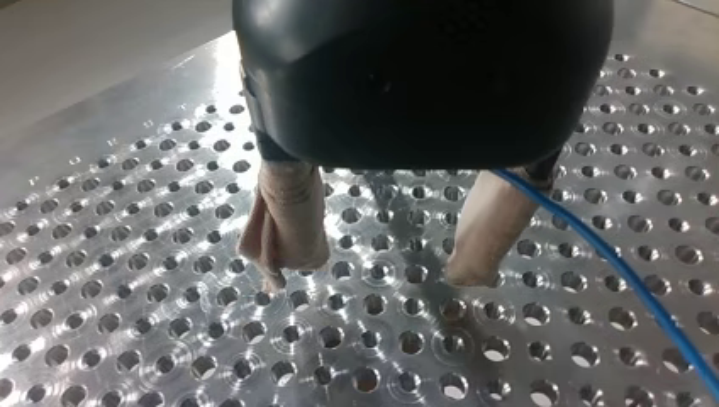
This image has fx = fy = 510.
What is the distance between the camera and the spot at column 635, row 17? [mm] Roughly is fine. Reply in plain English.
Somewhere near 293 millimetres.
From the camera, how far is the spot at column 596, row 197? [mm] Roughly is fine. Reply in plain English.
It's about 214 millimetres away.
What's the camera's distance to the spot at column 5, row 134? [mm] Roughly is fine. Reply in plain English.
279 millimetres.
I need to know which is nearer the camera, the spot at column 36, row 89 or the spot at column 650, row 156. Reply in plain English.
the spot at column 650, row 156
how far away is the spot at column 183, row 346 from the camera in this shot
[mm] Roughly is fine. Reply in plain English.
Looks like 186 millimetres.
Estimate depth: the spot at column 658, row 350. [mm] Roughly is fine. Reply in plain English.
It's roughly 168 millimetres from the lens.
